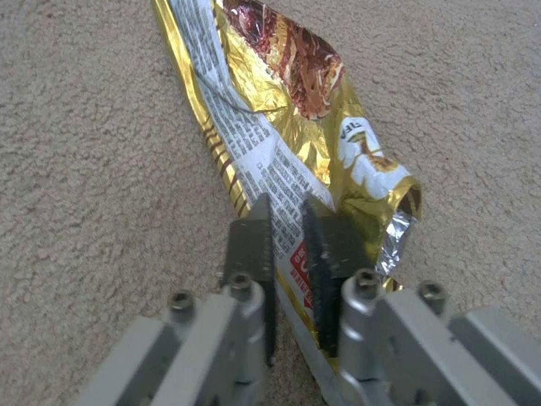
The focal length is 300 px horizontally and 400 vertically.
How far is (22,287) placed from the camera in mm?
125

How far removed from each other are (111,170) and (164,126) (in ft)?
0.11

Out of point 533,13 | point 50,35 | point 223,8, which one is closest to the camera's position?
point 223,8

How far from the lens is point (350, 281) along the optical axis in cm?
8.8

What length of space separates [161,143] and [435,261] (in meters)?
0.15

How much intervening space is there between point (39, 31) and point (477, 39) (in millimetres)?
286

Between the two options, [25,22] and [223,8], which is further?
[25,22]

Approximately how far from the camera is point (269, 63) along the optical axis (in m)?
0.14

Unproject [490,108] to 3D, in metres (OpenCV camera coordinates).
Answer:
(0.138, -0.045, 0.192)

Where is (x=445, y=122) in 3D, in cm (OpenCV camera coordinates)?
(10.6, -3.7, 18.5)

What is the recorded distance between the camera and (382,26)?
209mm

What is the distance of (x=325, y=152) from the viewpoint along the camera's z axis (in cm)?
12.9

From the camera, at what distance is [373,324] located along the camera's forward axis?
8.2 cm

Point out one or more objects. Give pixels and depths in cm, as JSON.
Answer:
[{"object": "gold wrapper", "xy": [287, 130], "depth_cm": 13.5}]

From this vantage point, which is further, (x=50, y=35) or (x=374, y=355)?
(x=50, y=35)

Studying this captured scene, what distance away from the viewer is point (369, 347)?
0.09 m

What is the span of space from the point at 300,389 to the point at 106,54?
17.6 cm

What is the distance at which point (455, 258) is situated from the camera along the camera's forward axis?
5.97 inches
